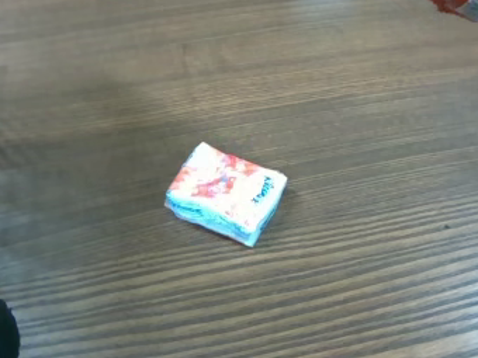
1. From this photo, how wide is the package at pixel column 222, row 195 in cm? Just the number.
7.1
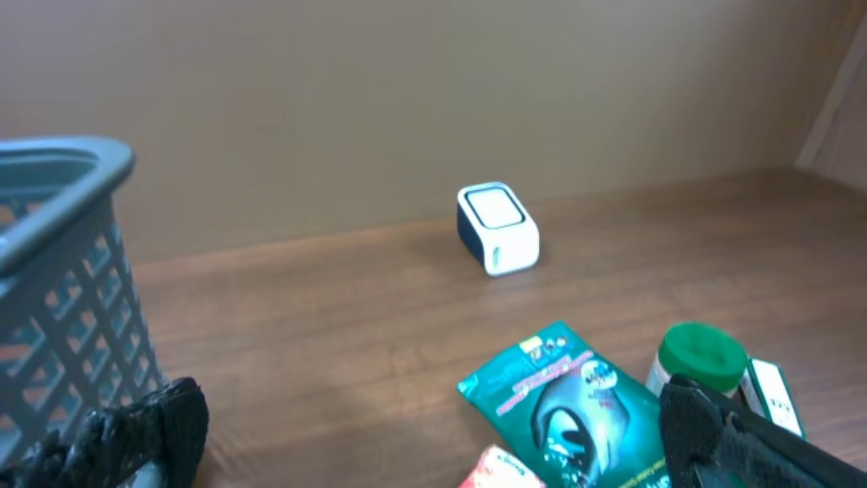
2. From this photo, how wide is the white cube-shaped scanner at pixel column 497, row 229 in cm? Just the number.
9.8
